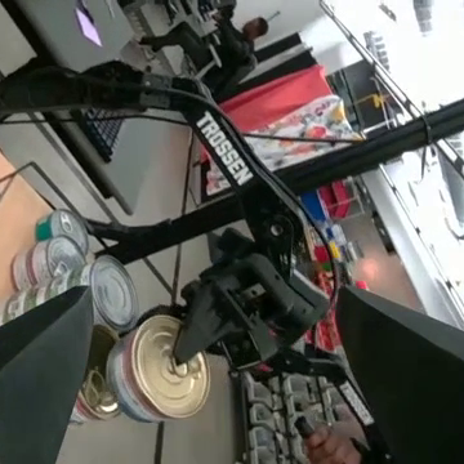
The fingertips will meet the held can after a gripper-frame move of 1.6 cm left, 18.3 cm down and 21.4 cm forward.
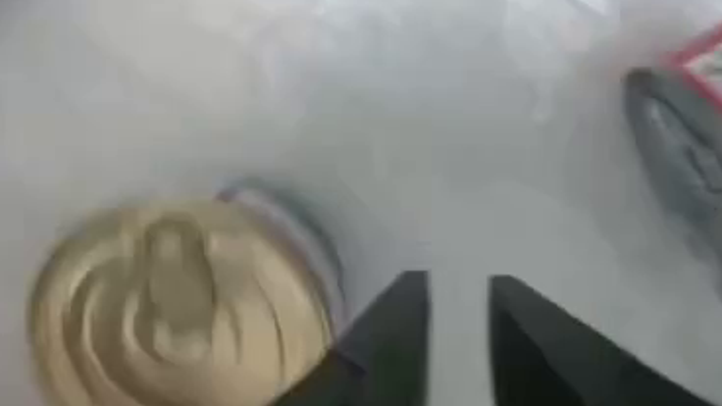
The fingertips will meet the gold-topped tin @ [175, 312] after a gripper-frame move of 7.4 cm left, 3.9 cm down and 5.7 cm forward.
